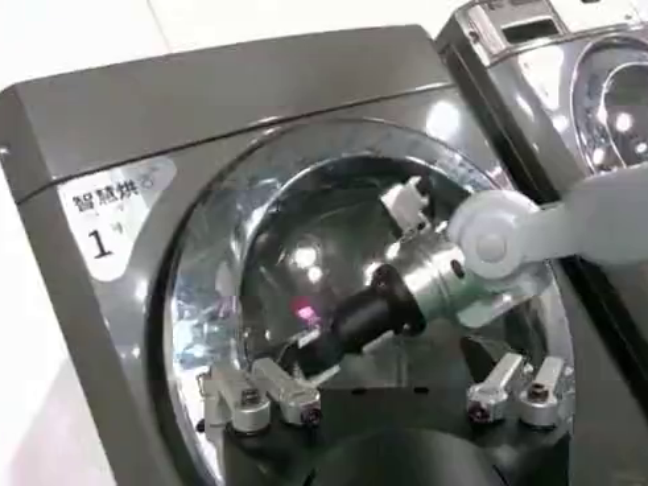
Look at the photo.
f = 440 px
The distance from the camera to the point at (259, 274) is 53.2 cm.
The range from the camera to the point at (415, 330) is 37.1 cm.
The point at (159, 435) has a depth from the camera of 45.4 cm.
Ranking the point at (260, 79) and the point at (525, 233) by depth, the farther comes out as the point at (260, 79).
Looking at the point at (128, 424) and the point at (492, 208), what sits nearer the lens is the point at (492, 208).
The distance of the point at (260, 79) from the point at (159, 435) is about 46.8 cm.
